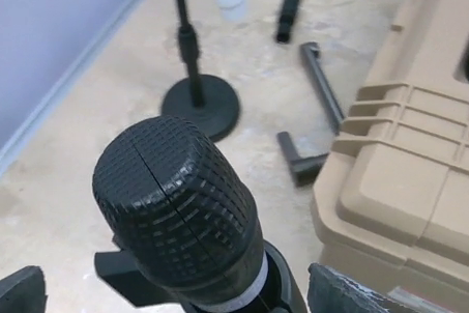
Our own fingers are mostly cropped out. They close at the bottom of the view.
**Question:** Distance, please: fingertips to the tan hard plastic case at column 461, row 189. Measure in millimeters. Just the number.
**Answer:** 254

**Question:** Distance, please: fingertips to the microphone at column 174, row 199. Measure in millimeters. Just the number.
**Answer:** 44

